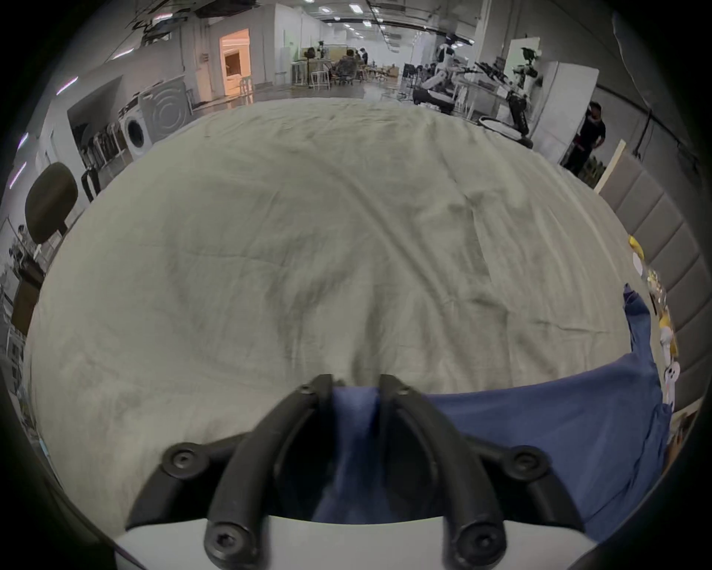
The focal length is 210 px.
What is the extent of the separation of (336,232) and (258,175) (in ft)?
0.45

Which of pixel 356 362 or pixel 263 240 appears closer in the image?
pixel 356 362

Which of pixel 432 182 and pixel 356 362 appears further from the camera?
pixel 432 182

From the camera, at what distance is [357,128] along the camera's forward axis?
30.6 centimetres

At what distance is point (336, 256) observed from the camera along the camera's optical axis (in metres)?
0.14

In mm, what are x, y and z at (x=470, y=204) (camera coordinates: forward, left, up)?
(199, -124, 89)

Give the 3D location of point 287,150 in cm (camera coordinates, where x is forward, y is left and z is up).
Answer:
(24.1, 9.4, 18.5)

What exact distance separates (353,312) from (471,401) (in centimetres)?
8.6

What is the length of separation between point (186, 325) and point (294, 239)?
100mm

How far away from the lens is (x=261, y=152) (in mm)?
241

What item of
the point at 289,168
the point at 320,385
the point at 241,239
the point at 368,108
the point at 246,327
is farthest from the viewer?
the point at 368,108

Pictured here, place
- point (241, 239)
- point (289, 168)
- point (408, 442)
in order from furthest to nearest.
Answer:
1. point (289, 168)
2. point (241, 239)
3. point (408, 442)

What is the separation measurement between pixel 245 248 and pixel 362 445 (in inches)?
5.91

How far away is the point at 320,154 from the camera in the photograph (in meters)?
0.23

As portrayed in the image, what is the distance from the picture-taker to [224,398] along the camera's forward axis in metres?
0.09

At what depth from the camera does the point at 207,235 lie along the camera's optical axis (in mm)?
152

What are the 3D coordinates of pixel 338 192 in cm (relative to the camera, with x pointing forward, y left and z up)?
(18.7, 1.7, 8.8)

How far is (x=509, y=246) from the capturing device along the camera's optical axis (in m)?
0.17

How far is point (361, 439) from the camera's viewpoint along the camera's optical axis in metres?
0.08

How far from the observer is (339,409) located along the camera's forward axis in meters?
0.09

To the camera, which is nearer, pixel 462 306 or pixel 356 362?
pixel 356 362

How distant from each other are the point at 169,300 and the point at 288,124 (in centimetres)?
38.1

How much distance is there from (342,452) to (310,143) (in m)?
0.34
